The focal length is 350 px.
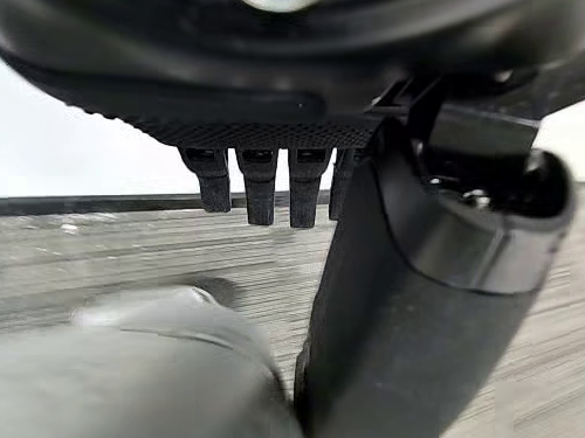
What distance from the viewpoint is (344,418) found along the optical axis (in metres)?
0.080

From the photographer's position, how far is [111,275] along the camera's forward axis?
51.7 centimetres

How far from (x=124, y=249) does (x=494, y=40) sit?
1.843ft

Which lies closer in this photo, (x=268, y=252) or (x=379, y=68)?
(x=379, y=68)

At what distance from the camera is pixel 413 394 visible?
0.072 m

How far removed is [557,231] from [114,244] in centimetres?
56.3

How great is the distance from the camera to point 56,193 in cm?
51.2

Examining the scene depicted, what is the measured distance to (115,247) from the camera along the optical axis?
20.65 inches

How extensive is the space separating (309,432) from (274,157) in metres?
0.088

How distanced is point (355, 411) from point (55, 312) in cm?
54.0

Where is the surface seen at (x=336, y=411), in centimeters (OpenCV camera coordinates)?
(1.0, 4.3, 8.0)

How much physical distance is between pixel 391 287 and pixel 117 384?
4.07 inches

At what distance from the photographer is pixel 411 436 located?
0.079 metres

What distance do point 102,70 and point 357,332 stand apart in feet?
0.203

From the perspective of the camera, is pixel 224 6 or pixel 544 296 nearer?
pixel 224 6

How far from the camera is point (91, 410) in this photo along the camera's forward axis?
0.356ft

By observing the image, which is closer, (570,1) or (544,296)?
(570,1)

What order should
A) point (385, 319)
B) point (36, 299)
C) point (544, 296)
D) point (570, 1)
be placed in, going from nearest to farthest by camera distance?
point (570, 1) → point (385, 319) → point (36, 299) → point (544, 296)

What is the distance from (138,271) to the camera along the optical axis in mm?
530

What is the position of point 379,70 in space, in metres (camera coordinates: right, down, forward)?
(0.013, -0.022, 0.051)

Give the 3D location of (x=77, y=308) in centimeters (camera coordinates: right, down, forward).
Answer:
(-30.2, 12.6, 49.7)

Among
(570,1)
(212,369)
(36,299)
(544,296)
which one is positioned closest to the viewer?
(570,1)

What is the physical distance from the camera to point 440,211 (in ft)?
0.172
